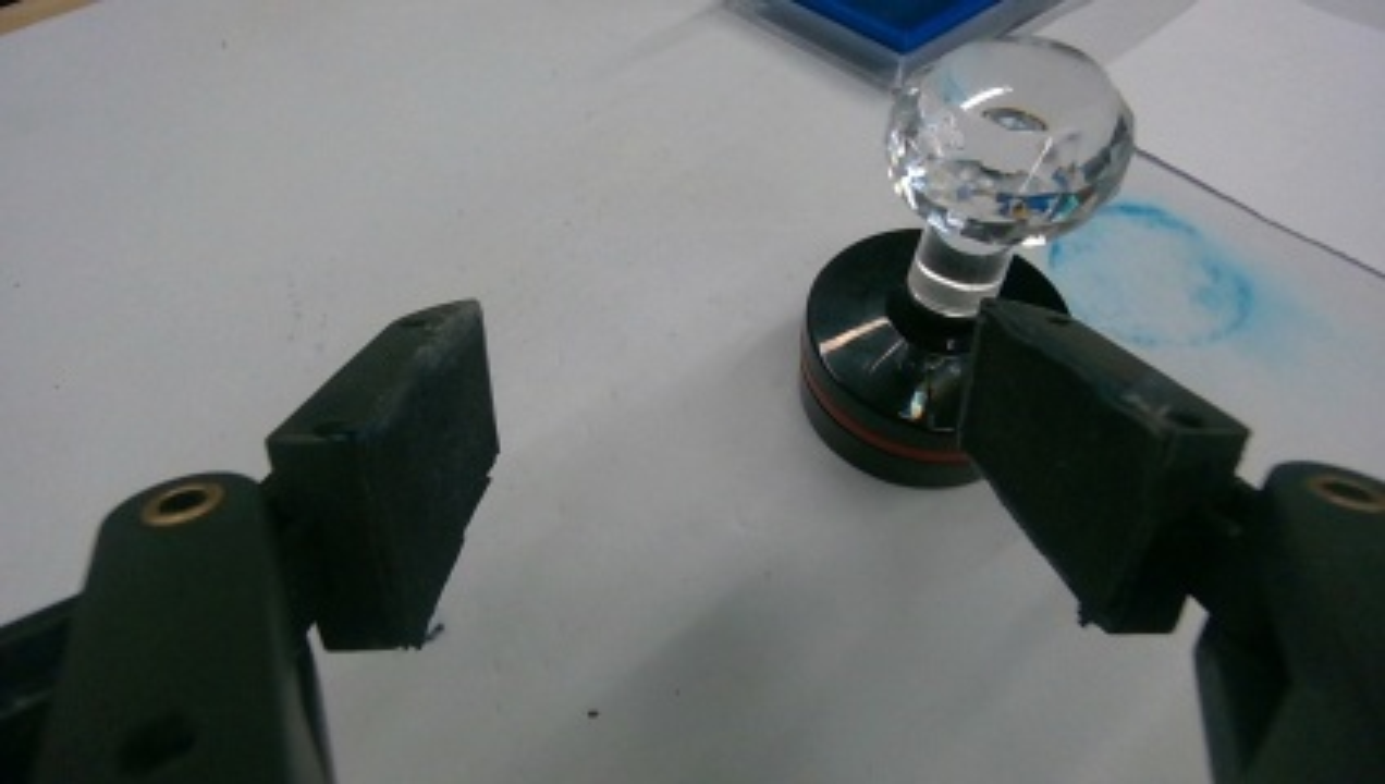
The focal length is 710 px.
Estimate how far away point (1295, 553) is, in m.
0.062
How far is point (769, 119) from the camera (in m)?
0.223
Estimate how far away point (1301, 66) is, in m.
0.219
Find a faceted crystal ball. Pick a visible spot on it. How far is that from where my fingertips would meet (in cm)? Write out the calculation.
Where the fingertips would meet: at (724, 362), depth ≈ 10.8 cm
Faceted crystal ball: at (1010, 122), depth ≈ 10.1 cm
Forward = object depth - fingertip depth = 10.1 - 10.8 = -0.7 cm
Right of the fingertips ≈ 4.1 cm
Down from the fingertips ≈ -3.4 cm
Distance = sqrt(forward^2 + right^2 + down^2) = sqrt((-0.7)^2 + 4.1^2 + (-3.4)^2) = 5.4 cm
